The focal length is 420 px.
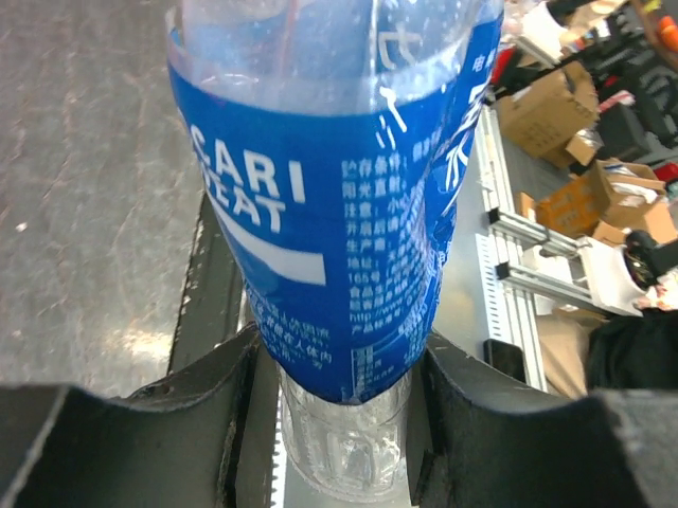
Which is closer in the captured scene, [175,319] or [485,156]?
[175,319]

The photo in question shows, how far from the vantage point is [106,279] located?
39.7cm

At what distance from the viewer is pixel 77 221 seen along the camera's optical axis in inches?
15.86

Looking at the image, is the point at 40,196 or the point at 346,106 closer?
the point at 346,106

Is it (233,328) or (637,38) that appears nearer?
(233,328)

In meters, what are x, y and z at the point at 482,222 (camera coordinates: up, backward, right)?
(0.060, -0.771, 0.255)

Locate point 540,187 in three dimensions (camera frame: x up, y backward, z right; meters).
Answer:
(0.453, -2.772, 1.312)

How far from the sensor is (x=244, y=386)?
0.247ft

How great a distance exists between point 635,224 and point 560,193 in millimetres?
416

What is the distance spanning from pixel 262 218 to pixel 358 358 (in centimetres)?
3.5

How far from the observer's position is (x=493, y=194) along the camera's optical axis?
2.714ft

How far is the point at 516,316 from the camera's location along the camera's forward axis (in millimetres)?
716

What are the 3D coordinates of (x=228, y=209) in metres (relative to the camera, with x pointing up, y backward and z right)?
(0.007, -0.066, -0.019)

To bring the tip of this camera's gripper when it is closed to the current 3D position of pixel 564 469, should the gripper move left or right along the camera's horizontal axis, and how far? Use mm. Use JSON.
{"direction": "right", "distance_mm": 19}

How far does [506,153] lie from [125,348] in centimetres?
276.2

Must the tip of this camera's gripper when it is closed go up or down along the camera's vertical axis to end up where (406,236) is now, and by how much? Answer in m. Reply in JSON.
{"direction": "up", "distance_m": 0.023}

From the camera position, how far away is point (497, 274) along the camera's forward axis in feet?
2.40

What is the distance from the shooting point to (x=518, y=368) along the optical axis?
2.122 feet

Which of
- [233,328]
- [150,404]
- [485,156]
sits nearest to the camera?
[150,404]

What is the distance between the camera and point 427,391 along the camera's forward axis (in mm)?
74

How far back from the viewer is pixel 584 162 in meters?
2.95

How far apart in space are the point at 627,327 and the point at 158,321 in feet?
2.94

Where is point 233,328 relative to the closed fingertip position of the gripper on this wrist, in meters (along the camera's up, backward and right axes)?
(-0.059, -0.295, -0.118)

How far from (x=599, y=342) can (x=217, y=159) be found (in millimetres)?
992

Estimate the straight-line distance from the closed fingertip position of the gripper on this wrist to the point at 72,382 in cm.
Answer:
32.2

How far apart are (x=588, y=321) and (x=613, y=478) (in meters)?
1.01

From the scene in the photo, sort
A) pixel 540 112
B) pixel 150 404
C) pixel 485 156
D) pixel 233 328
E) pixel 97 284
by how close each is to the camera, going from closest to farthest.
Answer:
pixel 150 404 < pixel 97 284 < pixel 233 328 < pixel 485 156 < pixel 540 112
